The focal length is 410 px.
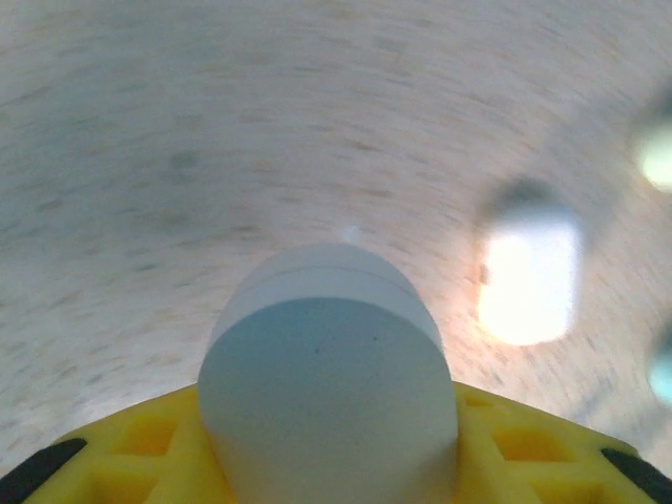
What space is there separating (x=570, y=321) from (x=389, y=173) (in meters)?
0.129

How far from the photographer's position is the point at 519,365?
19.9cm

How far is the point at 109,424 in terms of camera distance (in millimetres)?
65

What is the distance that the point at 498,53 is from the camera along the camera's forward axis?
0.167 m

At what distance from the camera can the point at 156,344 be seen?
0.138 meters

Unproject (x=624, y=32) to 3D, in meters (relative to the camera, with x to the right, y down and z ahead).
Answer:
(0.134, -0.102, 0.189)

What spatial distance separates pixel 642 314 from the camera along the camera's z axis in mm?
226

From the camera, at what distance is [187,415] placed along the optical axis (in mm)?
68

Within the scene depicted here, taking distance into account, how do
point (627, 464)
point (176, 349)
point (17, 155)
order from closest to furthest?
point (627, 464), point (17, 155), point (176, 349)

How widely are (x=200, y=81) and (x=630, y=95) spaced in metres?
0.199

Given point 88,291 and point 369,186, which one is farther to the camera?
point 369,186

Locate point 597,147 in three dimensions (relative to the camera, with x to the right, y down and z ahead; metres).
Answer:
(0.126, -0.050, 0.194)

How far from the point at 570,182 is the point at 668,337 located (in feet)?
0.416

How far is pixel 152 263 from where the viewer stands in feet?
0.439

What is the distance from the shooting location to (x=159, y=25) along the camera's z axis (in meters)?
0.124

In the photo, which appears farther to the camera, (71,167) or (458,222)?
(458,222)

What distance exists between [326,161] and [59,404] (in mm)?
120
